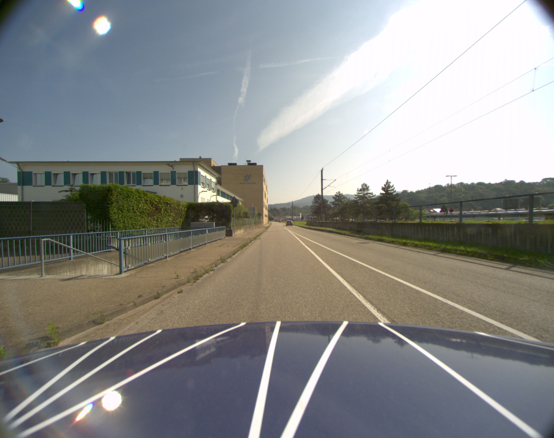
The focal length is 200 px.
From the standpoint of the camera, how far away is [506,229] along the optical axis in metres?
6.94

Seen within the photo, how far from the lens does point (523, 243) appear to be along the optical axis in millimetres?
6483

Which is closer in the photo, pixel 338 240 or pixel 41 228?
pixel 41 228

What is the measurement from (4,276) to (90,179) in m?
22.8

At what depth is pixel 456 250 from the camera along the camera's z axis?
8.05m

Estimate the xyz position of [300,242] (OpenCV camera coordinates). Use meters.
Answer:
(1.72, 1.73, 14.45)

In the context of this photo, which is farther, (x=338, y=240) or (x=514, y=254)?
(x=338, y=240)

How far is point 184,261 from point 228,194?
115 feet

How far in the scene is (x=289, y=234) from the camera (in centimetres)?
2293

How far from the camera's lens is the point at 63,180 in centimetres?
2317

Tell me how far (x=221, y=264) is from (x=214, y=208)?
1179 cm

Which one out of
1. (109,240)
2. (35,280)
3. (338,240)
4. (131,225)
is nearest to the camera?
(35,280)

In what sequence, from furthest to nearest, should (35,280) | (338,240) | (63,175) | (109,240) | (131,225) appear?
(63,175), (338,240), (131,225), (109,240), (35,280)

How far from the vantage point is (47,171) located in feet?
76.4

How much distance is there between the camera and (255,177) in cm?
6132

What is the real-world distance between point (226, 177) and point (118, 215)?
53.0 m

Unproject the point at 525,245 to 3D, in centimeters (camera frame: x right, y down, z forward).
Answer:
(819, 87, 642)

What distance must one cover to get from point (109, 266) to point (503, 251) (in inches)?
623

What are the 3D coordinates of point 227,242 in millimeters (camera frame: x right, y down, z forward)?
(-3549, 1731, 14416)

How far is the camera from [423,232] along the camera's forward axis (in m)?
10.8

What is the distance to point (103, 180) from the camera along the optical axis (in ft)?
76.3

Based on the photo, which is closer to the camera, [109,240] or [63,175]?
[109,240]

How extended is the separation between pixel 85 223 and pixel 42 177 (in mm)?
23175
